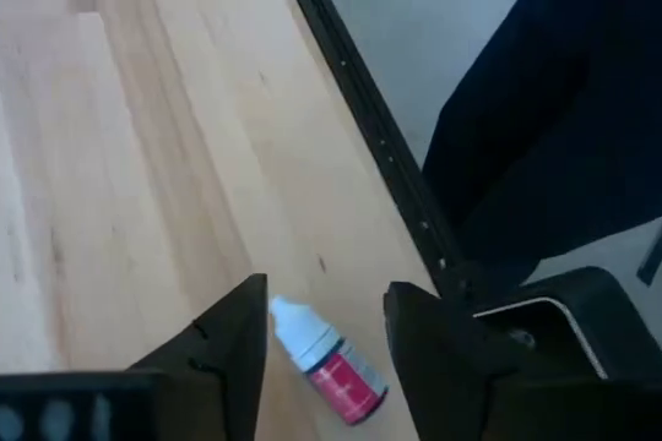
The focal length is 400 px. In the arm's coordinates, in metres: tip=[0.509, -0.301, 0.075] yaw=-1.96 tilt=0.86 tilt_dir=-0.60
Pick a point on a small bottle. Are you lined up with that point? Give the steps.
Small bottle: at (347, 381)
Where the gripper would land if lowered straight down: (302, 323)
Offset right in the image ≈ 0.015 m
Offset up in the image ≈ -0.019 m
Image right, in the arm's axes = (cos(yaw), sin(yaw)) = (cos(-1.96), sin(-1.96)) = (-0.379, -0.925)
Image up, in the arm's axes = (-sin(yaw), cos(yaw)) = (0.925, -0.379)
Move = offset right × image right + offset up × image up = 0.015 × (-0.379, -0.925) + (-0.019) × (0.925, -0.379) = (-0.023, -0.007) m
Target = tip + move = (0.509, -0.301) + (-0.023, -0.007) = (0.486, -0.308) m
Length of the move = √((-0.023)² + (-0.007)²) = 0.024 m
Lined up (within 0.02 m)? 0.024 ≥ 0.02, so no
